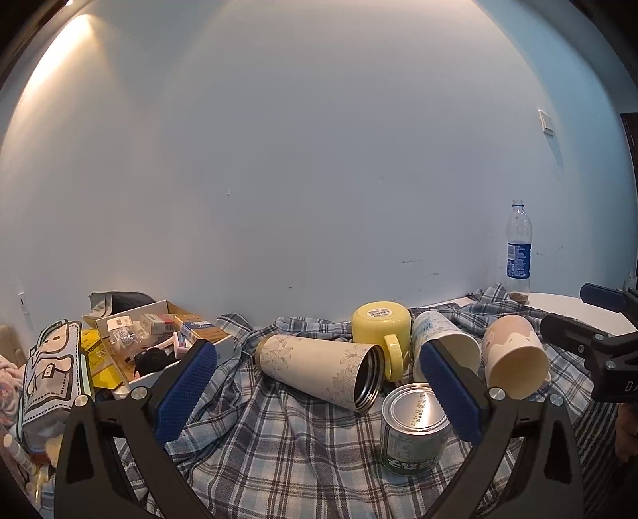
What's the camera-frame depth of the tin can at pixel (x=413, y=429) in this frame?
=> 14.7 cm
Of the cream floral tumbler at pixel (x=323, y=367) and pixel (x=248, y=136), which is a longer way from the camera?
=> pixel (x=248, y=136)
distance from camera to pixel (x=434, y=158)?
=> 47.7 cm
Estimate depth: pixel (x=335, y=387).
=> 24.1 cm
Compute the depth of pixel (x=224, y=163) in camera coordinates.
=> 43.8 cm
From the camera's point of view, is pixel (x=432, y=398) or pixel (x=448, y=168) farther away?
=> pixel (x=448, y=168)
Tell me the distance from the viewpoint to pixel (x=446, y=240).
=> 51.8 cm
